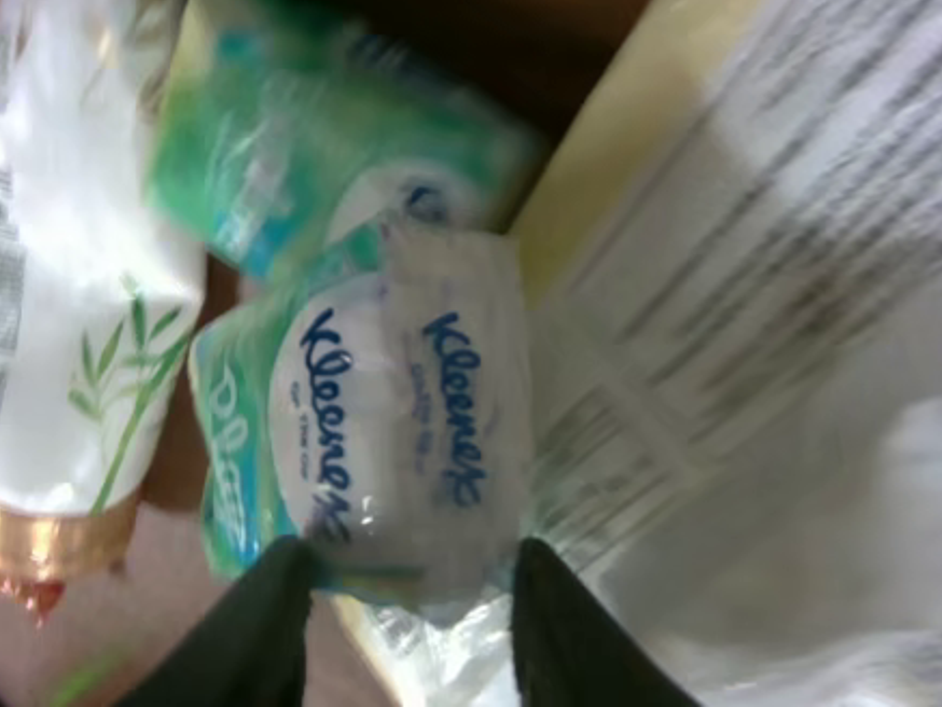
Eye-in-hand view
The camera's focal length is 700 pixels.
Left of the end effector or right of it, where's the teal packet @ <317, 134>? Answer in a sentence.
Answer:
To line up with the teal packet @ <317, 134>, the gripper must shift left.
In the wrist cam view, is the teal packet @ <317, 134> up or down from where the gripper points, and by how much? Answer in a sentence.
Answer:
In the gripper's frame, the teal packet @ <317, 134>'s up/down displacement from the approach line is 4.8 cm up.
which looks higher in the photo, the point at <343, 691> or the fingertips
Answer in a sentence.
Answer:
The fingertips are higher in the photo.
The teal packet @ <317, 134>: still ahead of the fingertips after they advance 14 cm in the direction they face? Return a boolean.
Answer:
False
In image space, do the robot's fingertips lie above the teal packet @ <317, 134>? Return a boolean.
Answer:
False.
